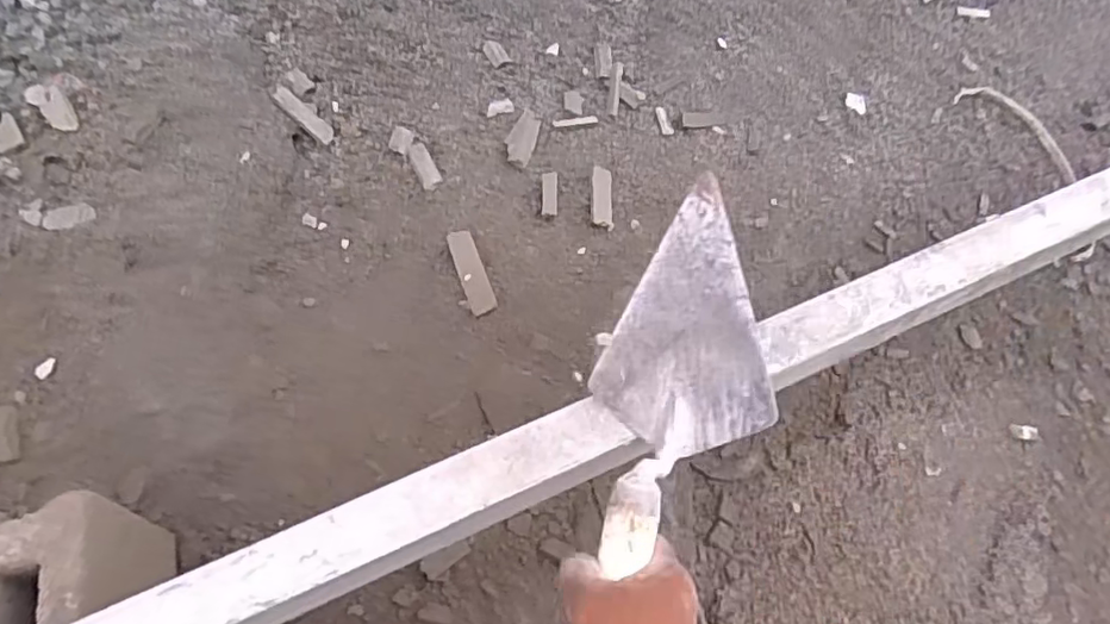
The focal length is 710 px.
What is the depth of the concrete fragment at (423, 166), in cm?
90.1
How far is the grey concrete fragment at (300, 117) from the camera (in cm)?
92.5
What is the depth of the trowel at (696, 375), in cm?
46.9
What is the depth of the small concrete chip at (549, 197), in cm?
89.4
